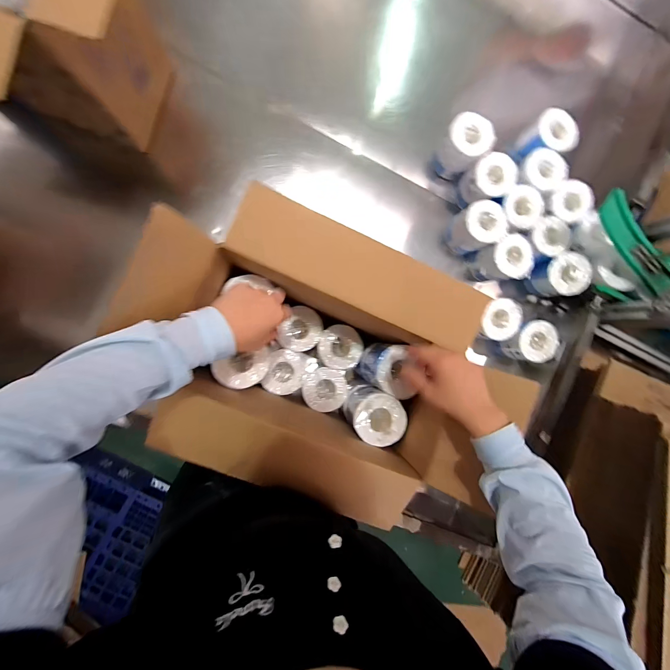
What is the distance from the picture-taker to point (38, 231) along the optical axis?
804 millimetres

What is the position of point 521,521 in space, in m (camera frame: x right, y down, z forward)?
(0.208, 0.208, 0.350)

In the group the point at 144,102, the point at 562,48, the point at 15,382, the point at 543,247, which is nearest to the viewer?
the point at 15,382

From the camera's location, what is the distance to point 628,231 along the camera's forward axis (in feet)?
2.130

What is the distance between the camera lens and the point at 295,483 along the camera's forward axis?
464mm

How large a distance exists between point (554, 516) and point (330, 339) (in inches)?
17.40

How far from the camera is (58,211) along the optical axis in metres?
0.832

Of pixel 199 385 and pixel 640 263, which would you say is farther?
pixel 640 263

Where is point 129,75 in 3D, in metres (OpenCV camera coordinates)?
(-0.382, -0.483, 0.583)

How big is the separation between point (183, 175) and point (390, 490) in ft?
2.708

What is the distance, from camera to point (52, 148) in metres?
0.769

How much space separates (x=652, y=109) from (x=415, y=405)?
94.6cm

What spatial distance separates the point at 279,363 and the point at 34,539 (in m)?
0.472

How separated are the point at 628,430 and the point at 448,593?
0.666m

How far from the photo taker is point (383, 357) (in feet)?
1.858

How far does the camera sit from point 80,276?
3.011 ft

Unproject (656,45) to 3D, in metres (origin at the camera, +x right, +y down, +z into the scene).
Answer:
(0.843, -0.758, 0.821)

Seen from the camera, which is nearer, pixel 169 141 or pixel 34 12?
pixel 34 12

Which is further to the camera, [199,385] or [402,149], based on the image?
[402,149]

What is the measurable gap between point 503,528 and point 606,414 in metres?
0.391

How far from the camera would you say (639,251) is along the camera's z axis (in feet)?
2.202

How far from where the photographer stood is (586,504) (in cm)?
62.2

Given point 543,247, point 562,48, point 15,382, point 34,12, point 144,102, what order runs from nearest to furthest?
point 15,382, point 34,12, point 144,102, point 543,247, point 562,48
